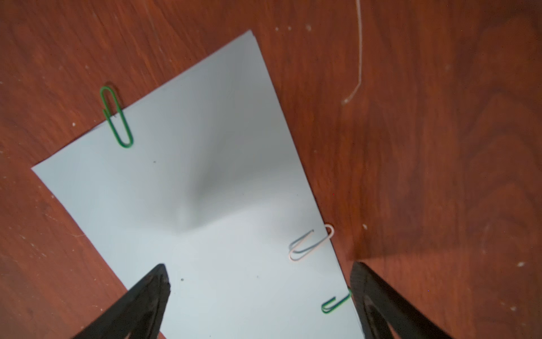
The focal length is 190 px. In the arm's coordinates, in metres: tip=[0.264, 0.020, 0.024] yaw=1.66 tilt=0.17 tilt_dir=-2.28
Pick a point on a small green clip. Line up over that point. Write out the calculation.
Small green clip: at (336, 303)
Spot straight below the gripper: (266, 250)
Gap right in the picture ≈ 0.043 m
Gap up in the picture ≈ -0.033 m
Picture right, in the arm's axes = (cos(yaw), sin(yaw)) = (cos(1.66), sin(1.66)) = (-0.089, 0.996)
Picture up, in the arm's axes = (-sin(yaw), cos(yaw)) = (-0.996, -0.089)
Move = gap right × picture right + gap up × picture up = 0.043 × (-0.089, 0.996) + (-0.033) × (-0.996, -0.089) = (0.029, 0.046) m
Target = tip + move = (0.264, 0.020) + (0.029, 0.046) = (0.293, 0.066) m
Length of the move = √(0.029² + 0.046²) = 0.054 m
Lined up to begin with (within 0.02 m)? 0.054 ≥ 0.02, so no
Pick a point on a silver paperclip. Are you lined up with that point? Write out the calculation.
Silver paperclip: at (310, 243)
Spot straight below the gripper: (266, 250)
Gap right in the picture ≈ 0.025 m
Gap up in the picture ≈ 0.008 m
Picture right, in the arm's axes = (cos(yaw), sin(yaw)) = (cos(1.66), sin(1.66)) = (-0.089, 0.996)
Picture up, in the arm's axes = (-sin(yaw), cos(yaw)) = (-0.996, -0.089)
Move = gap right × picture right + gap up × picture up = 0.025 × (-0.089, 0.996) + 0.008 × (-0.996, -0.089) = (-0.010, 0.024) m
Target = tip + move = (0.264, 0.020) + (-0.010, 0.024) = (0.254, 0.044) m
Length of the move = √((-0.010)² + 0.024²) = 0.026 m
Lined up (within 0.02 m)? 0.026 ≥ 0.02, so no
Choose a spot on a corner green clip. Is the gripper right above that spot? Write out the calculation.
Corner green clip: at (117, 117)
Spot straight below the gripper: (266, 250)
Gap right in the picture ≈ -0.076 m
Gap up in the picture ≈ 0.069 m
Picture right, in the arm's axes = (cos(yaw), sin(yaw)) = (cos(1.66), sin(1.66)) = (-0.089, 0.996)
Picture up, in the arm's axes = (-sin(yaw), cos(yaw)) = (-0.996, -0.089)
Move = gap right × picture right + gap up × picture up = -0.076 × (-0.089, 0.996) + 0.069 × (-0.996, -0.089) = (-0.062, -0.082) m
Target = tip + move = (0.264, 0.020) + (-0.062, -0.082) = (0.202, -0.062) m
Length of the move = √((-0.062)² + (-0.082)²) = 0.103 m
Lined up (within 0.02 m)? 0.103 ≥ 0.02, so no
